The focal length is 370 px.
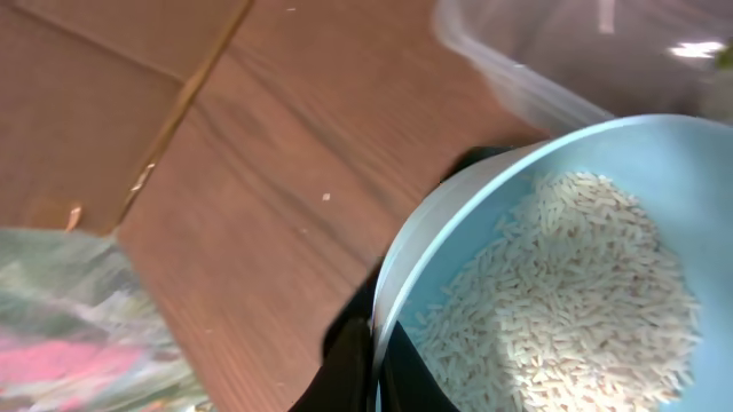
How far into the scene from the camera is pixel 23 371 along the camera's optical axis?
0.536 meters

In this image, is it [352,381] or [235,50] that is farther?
[235,50]

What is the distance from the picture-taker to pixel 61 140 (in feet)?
1.194

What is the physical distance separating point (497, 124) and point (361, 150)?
0.107 metres

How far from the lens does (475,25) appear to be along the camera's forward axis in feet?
0.886

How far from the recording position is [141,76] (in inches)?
14.59

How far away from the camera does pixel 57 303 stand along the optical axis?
0.496m

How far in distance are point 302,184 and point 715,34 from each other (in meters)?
0.289

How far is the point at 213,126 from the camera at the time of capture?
0.388 meters

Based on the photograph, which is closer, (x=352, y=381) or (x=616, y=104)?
(x=352, y=381)

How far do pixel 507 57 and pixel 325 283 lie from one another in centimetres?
21.7

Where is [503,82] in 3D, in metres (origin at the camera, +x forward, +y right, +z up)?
(0.257, 0.092, 0.086)

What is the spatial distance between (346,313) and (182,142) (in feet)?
0.926

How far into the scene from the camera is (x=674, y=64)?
0.213 metres

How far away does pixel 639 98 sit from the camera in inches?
8.63

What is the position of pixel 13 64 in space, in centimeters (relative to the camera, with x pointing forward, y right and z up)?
(31.1, -30.0, 12.0)

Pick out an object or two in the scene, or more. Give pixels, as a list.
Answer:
- pale blue bowl [641,149]

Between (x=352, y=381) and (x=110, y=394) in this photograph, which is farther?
(x=110, y=394)
